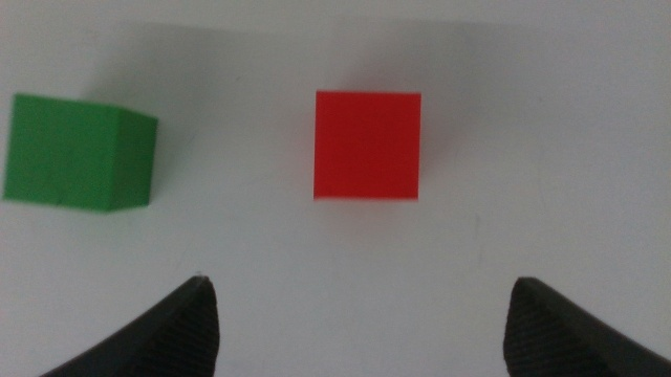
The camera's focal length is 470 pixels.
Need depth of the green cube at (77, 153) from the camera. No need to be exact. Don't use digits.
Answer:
Nine inches.
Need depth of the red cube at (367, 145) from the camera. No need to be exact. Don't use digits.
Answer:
Nine inches.
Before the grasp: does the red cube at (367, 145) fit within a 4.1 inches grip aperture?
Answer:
Yes.
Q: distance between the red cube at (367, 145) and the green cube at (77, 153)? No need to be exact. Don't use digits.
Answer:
Five inches.
